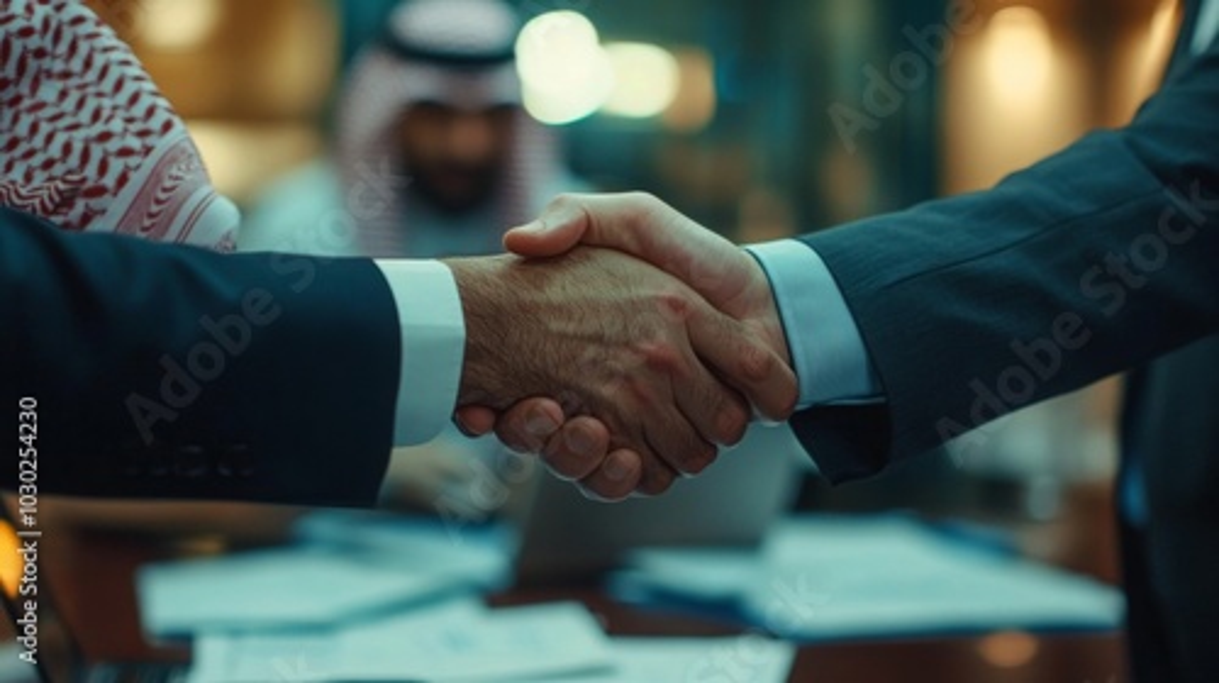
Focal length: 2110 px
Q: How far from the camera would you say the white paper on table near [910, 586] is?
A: 5.7 ft.
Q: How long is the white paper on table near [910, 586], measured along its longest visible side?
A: 1.0 ft.
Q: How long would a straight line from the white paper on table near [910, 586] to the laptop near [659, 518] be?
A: 0.8 ft.
